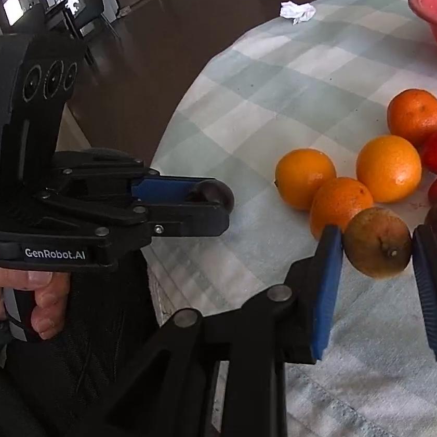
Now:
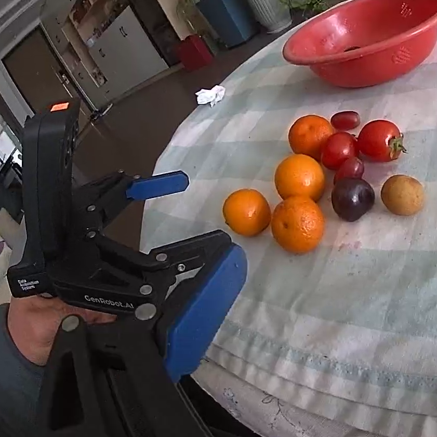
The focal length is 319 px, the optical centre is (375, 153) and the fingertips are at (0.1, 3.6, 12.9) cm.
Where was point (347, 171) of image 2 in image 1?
out of view
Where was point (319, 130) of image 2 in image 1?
[431, 115]
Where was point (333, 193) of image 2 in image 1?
[431, 208]
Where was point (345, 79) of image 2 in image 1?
out of view
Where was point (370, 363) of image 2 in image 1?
[405, 435]
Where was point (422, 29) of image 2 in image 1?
out of view
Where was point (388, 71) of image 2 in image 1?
out of view
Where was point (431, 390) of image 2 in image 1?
out of view
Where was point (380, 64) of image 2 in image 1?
out of view
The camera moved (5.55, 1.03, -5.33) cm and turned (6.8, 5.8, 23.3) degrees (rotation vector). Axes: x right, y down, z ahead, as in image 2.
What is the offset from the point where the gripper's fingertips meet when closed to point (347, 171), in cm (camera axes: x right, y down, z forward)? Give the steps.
Same point in image 1: out of view, so can't triangulate
Depth ~ 23.1 cm
Right of the camera = (x - centre x) * depth / focal length = (347 - 375) * 23.1 / 319 = -2.0 cm
Down from the camera = (y - centre y) * depth / focal length = (171 - 153) * 23.1 / 319 = 1.3 cm
Offset = (right, down, depth) - fingertips = (-2.0, 1.3, 23.1) - (0.1, 3.6, 12.9) = (-2.1, -2.3, 10.2) cm
Between the fingers? no
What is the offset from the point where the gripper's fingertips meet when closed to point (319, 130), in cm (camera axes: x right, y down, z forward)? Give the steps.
Same point in image 1: (431, 115)
Lens distortion: small
Corrected for the turn = (431, 115) rotated by (-6.8, -5.8, -23.3) degrees = (387, 140)
Disparity in x = 387 - 319 = 68 px
Pixels from centre = 387 - 375 = 12 px
Depth = (focal length * move right - pixels from centre * move ahead) / disparity = (319 * 5.55 - 12 * (-5.33)) / 68 = (1770.45 - (-63.96)) / 68 = 1834.41 / 68 = 27.0 cm
Right of the camera = (x - centre x) * depth / focal length = (319 - 375) * 27.0 / 319 = -4.7 cm
Down from the camera = (y - centre y) * depth / focal length = (130 - 153) * 27.0 / 319 = -1.9 cm
Offset = (right, down, depth) - fingertips = (-4.7, -1.9, 27.0) - (0.1, 3.6, 12.9) = (-4.8, -5.5, 14.1) cm
Between the fingers? no
